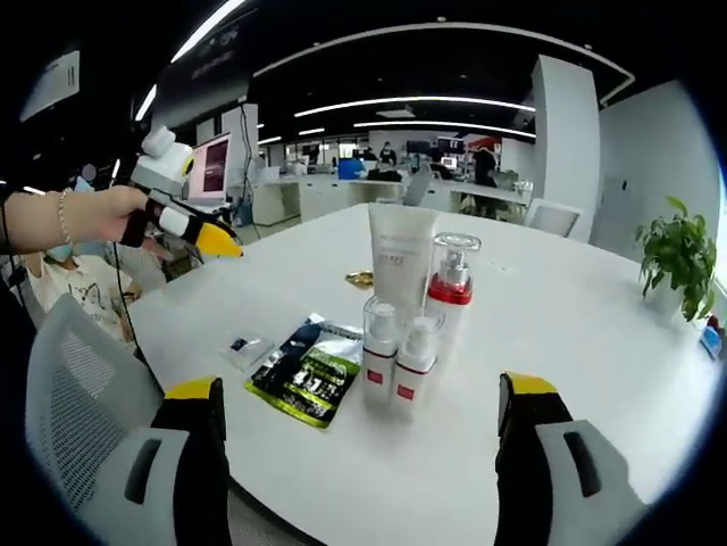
[request] What's the as-the-crow-flies distance from the spot at <467, 382> to the spot at <477, 302>? [cm] Answer in JSON.
[reply] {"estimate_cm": 19.2}
[request] How far off is the spot at <210, 225> from whoever took this picture? [cm] Answer in JSON.
[reply] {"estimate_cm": 20.8}
[request] I need to know which is nearer the camera, the spot at <393, 98> or the spot at <245, 370>. Answer in JSON.
[reply] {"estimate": "spot at <245, 370>"}
[request] Range to the spot at <467, 382>? [cm] Answer in JSON.
[reply] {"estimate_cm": 24.3}
[request] Pick the nearer of the spot at <328, 182> and the spot at <251, 303>. Answer in JSON.
[reply] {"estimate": "spot at <251, 303>"}
[request] Work out how far the spot at <477, 302> is from the camera's viewpoint. [cm] Answer in JSON.
[reply] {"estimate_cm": 39.6}
